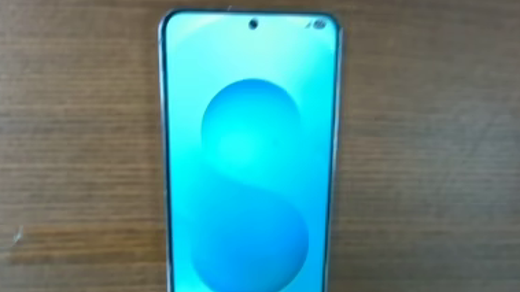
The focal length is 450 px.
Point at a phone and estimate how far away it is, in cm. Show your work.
Pixel: (250, 62)
Endpoints: (166, 180), (332, 180)
Span in the image = 332 − 166 = 166 px
Actual span ≈ 6.9 cm
Depth = focal length × actual span ÷ span in the image = 450 × 6.9 ÷ 166 = 18.7 cm
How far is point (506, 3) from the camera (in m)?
0.191
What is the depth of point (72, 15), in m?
0.167
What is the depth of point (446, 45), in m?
0.192
